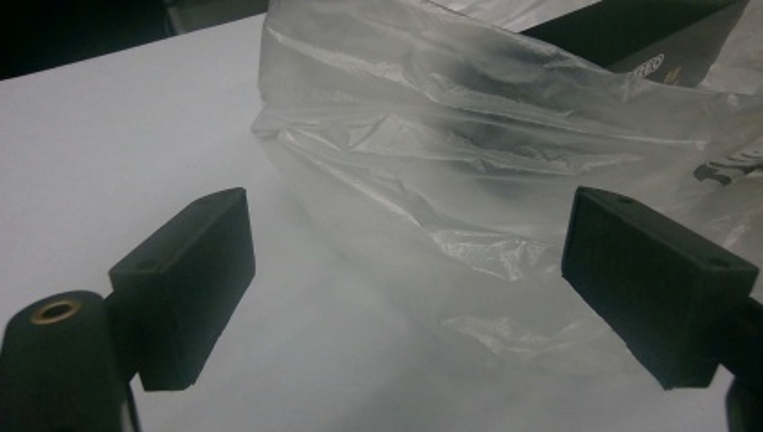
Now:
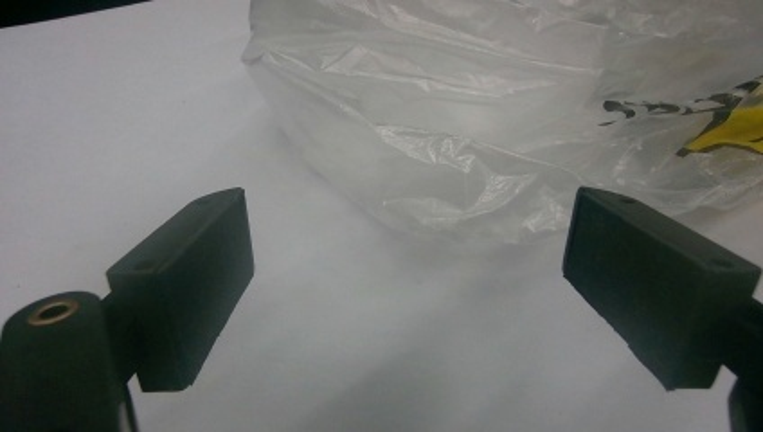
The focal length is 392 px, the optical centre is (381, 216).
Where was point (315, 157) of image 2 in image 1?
[345, 246]
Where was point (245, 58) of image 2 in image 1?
[256, 129]
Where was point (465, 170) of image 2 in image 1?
[548, 286]
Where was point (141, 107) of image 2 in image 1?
[139, 174]
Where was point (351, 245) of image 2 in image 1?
[396, 355]
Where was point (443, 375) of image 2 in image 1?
out of view
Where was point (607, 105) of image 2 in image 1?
[698, 172]
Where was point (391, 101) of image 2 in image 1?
[436, 182]
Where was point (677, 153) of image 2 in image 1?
out of view
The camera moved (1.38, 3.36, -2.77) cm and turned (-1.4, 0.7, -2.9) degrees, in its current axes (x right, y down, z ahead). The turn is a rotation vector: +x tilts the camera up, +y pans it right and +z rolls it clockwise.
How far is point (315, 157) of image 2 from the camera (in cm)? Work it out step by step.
In image 1: (345, 246)
Lens distortion: small
Corrected for the turn = (345, 246) rotated by (1.4, -0.7, 2.9) degrees = (339, 234)
Parallax in y = 234 − 157 = 77 px
Pixels from centre = 234 − 216 = 18 px
Depth = (focal length × move down − pixels from centre × move ahead) / parallax = (392 × 3.36 − 18 × (-2.77)) / 77 = (1317.12 − (-49.86)) / 77 = 1366.98 / 77 = 17.8 cm
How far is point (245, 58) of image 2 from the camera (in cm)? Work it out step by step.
In image 1: (256, 129)
Lens distortion: small
Corrected for the turn = (256, 129) rotated by (1.4, -0.7, 2.9) degrees = (255, 112)
Parallax in y = 112 − 58 = 54 px
Pixels from centre = 112 − 216 = -104 px
Depth = (focal length × move down − pixels from centre × move ahead) / parallax = (392 × 3.36 − (-104) × (-2.77)) / 54 = (1317.12 − 288.08) / 54 = 1029.04 / 54 = 19.1 cm
